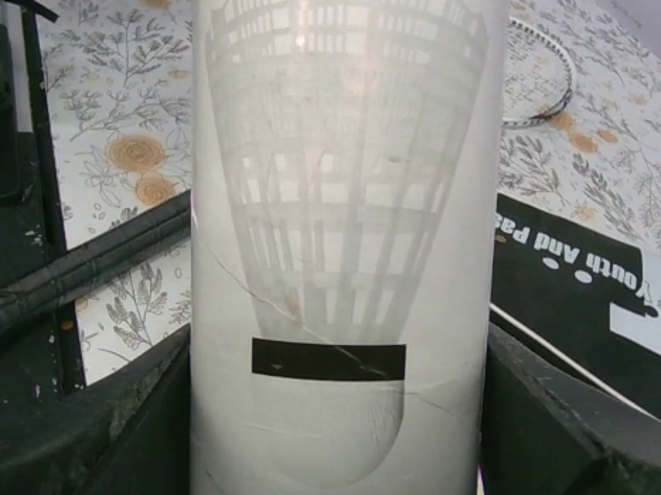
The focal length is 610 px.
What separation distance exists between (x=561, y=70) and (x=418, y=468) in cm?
66.3

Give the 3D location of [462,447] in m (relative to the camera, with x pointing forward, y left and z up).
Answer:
(0.111, -0.024, -0.037)

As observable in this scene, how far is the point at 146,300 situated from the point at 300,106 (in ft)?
0.96

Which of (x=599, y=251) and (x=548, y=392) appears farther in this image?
(x=599, y=251)

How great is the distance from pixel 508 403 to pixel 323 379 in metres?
0.03

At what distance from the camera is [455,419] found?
0.11m

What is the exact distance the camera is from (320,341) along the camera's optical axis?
0.10 metres

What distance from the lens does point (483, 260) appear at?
0.362 ft

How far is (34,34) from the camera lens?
0.51 m

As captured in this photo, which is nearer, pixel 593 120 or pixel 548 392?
pixel 548 392

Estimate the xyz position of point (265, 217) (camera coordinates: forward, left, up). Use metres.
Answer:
(0.101, 0.011, 0.005)

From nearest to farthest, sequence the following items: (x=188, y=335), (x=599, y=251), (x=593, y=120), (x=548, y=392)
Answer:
1. (x=548, y=392)
2. (x=188, y=335)
3. (x=599, y=251)
4. (x=593, y=120)

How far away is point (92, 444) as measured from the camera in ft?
0.26

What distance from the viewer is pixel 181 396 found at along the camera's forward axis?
11.9cm

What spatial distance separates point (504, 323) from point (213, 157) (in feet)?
1.03

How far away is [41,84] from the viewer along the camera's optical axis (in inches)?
18.65

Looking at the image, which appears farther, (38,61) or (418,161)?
(38,61)

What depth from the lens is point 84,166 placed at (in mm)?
426

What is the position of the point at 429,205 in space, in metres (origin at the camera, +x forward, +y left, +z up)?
(0.101, -0.016, 0.007)

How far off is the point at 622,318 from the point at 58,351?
354 millimetres

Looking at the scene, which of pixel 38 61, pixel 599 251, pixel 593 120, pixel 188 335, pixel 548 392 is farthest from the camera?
pixel 593 120

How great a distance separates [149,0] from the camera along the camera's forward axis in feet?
1.92

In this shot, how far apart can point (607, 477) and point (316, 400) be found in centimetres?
4.7
